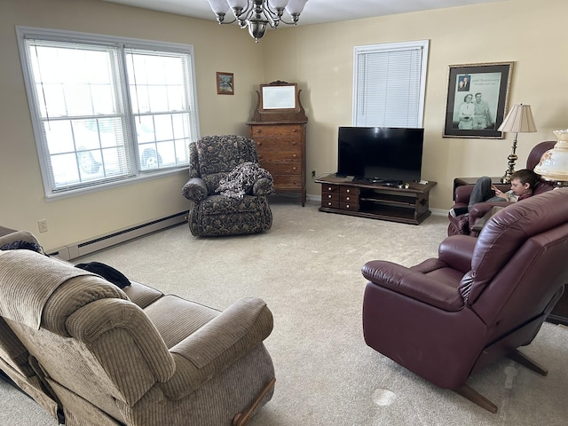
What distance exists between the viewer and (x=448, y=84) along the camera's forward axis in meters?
4.68

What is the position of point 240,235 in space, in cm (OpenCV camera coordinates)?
(-49, 26, 449)

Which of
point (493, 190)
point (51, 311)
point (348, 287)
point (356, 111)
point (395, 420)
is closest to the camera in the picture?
point (51, 311)

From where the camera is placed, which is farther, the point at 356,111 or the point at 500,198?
the point at 356,111

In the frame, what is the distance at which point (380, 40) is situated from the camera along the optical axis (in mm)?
4992

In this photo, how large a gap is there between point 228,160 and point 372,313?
319cm

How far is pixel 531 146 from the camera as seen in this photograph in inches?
171

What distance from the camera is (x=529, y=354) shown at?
7.59 ft

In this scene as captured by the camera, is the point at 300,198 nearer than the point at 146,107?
No

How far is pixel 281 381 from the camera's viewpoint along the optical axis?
214cm

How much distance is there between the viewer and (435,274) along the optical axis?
2.33m

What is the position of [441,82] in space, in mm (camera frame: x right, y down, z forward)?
(1873, -1546, 4730)

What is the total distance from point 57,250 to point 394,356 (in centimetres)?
322

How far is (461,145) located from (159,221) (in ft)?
12.2

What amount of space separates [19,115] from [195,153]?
182cm

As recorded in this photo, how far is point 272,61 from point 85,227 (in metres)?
3.56

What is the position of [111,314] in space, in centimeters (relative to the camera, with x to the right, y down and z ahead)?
(-46, 27, 106)

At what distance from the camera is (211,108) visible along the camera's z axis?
5.25m

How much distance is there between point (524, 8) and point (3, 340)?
512cm

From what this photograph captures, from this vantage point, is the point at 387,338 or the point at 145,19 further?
the point at 145,19

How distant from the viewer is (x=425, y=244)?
4082mm

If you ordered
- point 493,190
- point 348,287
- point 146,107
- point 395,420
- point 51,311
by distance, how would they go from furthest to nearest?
point 146,107 > point 493,190 > point 348,287 > point 395,420 > point 51,311

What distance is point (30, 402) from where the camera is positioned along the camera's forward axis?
2033 mm
